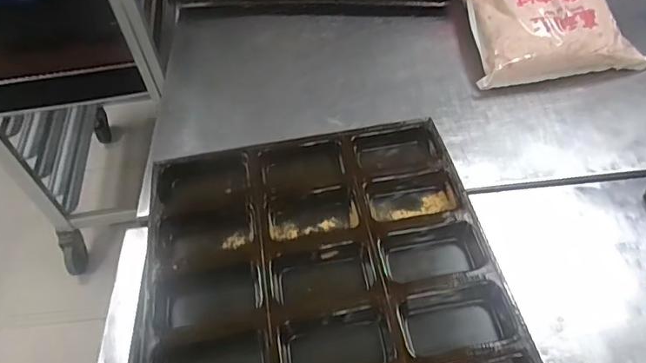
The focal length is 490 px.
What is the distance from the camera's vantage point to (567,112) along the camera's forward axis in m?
0.797

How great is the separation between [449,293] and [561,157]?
1.092 ft

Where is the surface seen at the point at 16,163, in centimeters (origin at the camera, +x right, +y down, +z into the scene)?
(-79.3, -4.7, 131.5)

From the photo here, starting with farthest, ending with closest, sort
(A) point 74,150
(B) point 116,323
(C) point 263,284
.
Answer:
(A) point 74,150, (B) point 116,323, (C) point 263,284

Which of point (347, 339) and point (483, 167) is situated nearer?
point (347, 339)

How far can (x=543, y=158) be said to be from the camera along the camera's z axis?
0.735 meters

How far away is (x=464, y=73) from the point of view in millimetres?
858

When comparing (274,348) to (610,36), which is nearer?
(274,348)

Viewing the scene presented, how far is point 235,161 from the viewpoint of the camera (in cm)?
67.6

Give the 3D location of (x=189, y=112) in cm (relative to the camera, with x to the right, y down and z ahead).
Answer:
(-22.7, -11.9, 85.0)

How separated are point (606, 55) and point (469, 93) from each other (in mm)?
233

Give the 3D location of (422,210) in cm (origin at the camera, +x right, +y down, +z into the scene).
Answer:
(13.0, 3.8, 63.6)

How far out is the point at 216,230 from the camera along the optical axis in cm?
66.6

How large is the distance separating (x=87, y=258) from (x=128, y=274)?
1026 millimetres

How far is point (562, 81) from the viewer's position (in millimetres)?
845

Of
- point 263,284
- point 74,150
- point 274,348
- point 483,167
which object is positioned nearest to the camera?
point 274,348

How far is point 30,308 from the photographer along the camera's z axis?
5.247 feet

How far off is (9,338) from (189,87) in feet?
3.894

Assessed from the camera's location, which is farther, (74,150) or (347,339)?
(74,150)

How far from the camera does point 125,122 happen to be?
1946 millimetres

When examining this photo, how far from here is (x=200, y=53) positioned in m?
0.942

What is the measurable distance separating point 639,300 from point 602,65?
0.427 meters

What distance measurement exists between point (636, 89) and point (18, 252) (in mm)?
1676
